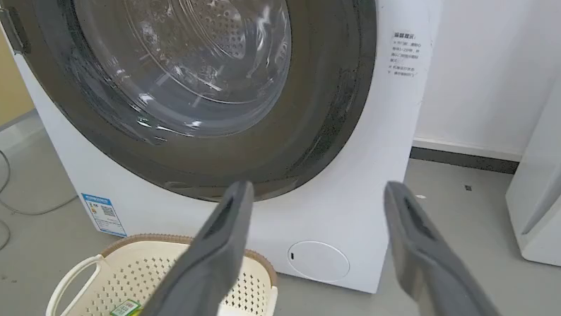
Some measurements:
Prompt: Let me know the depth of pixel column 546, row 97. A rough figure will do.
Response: roughly 79 centimeters

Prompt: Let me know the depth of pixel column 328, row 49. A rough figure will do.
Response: roughly 36 centimeters

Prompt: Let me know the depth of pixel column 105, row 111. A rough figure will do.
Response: roughly 53 centimeters

